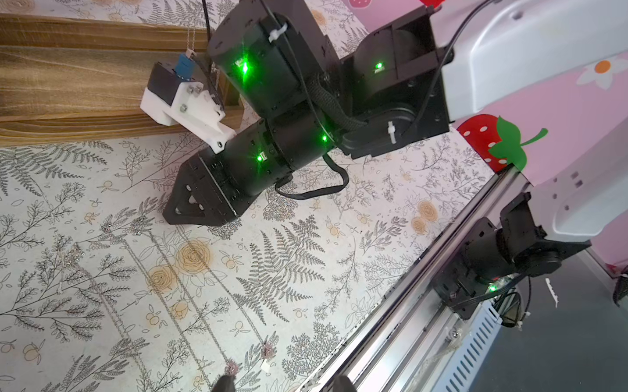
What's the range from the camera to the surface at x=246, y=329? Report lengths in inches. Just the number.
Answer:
12.3
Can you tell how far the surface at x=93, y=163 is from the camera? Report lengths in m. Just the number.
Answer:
0.330
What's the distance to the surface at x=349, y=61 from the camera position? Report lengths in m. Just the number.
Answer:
0.235
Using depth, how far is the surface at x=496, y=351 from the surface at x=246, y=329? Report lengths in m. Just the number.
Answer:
0.361
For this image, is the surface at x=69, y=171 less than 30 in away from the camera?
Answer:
yes
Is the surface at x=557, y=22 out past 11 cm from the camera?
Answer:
yes
